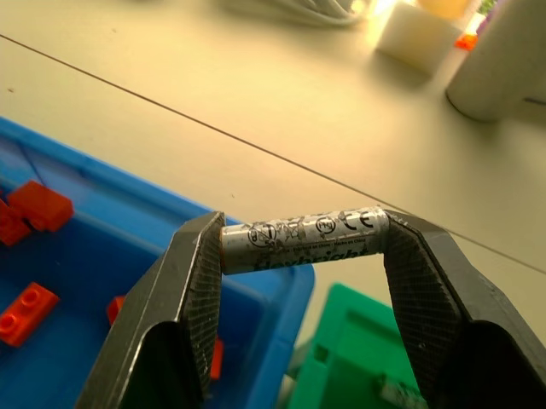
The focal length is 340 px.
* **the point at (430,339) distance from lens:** 6.7 cm
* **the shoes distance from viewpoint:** Not in view
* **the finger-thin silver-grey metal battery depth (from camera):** 9.2 cm
